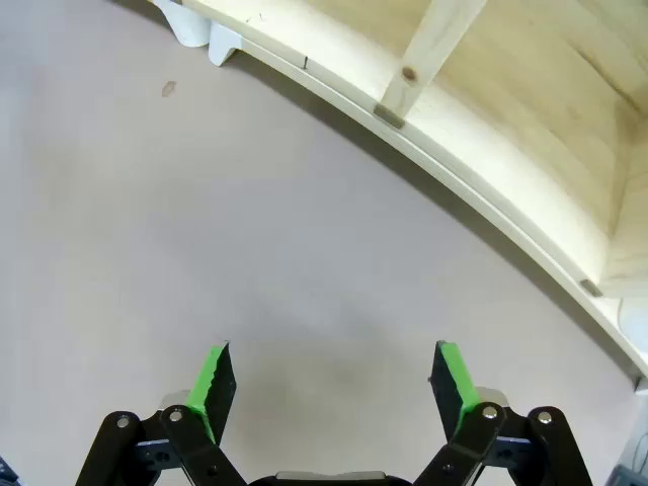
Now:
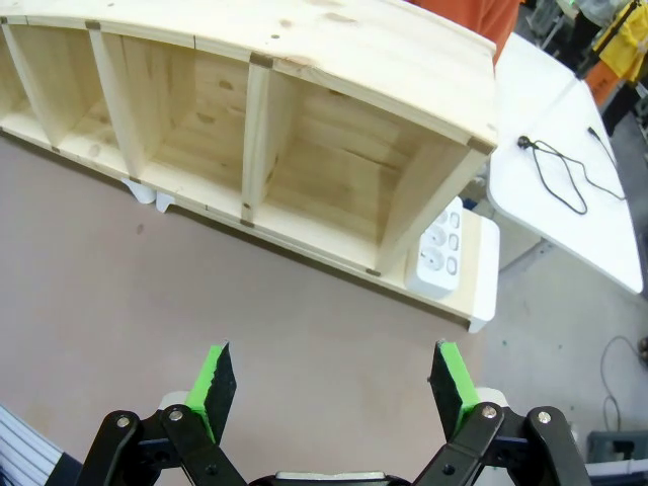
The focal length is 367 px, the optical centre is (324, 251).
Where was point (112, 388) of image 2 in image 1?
[64, 377]
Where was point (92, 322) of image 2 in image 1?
[48, 250]
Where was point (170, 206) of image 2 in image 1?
[232, 53]
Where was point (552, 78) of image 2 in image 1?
out of view
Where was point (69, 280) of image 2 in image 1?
[31, 167]
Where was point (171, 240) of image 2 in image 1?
[221, 117]
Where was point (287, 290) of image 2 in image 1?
[424, 267]
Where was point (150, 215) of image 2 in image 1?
[193, 64]
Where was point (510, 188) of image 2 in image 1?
out of view
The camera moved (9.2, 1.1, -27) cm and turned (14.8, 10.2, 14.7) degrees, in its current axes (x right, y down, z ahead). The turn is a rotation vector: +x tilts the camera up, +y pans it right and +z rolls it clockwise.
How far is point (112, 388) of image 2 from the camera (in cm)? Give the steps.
Same point in image 1: (64, 377)
Lens distortion: too large to triangulate
Depth ≈ 41.6 cm
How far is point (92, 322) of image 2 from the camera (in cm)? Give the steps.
Same point in image 1: (48, 250)
Lens distortion: too large to triangulate
Depth ≈ 44.7 cm
